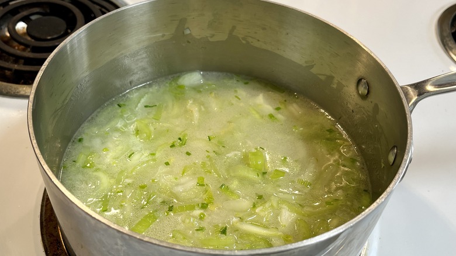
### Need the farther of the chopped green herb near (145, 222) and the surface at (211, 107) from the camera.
The surface at (211, 107)

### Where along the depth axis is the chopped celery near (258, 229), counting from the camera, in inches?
16.2 in

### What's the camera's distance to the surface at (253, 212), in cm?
42.4 cm

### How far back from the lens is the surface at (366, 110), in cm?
46.9 cm

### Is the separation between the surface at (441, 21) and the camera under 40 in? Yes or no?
Yes

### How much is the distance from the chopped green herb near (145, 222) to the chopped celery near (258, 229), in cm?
7.0 cm

